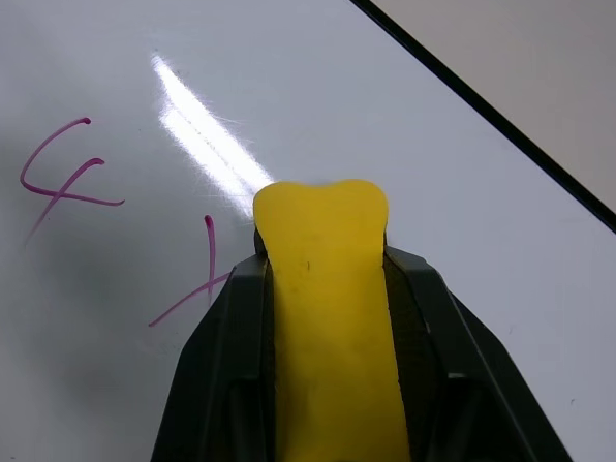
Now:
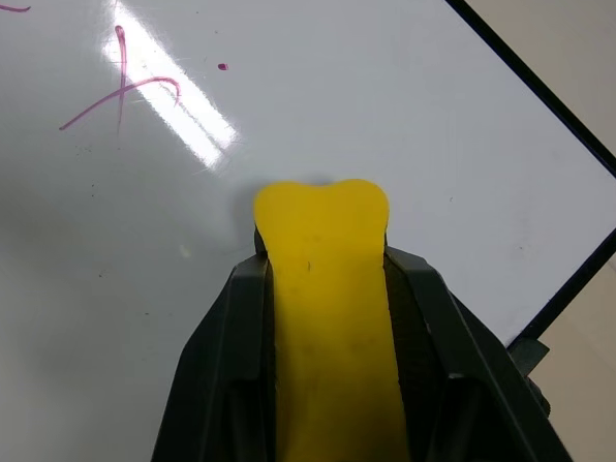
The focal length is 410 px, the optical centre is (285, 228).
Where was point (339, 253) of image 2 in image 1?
moved
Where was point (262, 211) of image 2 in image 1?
moved
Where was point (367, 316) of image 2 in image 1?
moved
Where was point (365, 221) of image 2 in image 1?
moved
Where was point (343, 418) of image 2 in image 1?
moved
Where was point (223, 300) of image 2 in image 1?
on the gripper
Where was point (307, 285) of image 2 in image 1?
moved
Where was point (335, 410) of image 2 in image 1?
moved
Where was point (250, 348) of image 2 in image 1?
on the gripper
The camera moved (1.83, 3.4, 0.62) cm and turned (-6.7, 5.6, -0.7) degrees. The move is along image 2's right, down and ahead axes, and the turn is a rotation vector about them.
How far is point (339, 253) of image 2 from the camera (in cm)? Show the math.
Same point in image 1: it moved, so can't triangulate
Depth by eye ≈ 9.2 cm
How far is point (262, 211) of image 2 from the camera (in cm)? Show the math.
Same point in image 1: it moved, so can't triangulate
Depth by eye ≈ 9.6 cm
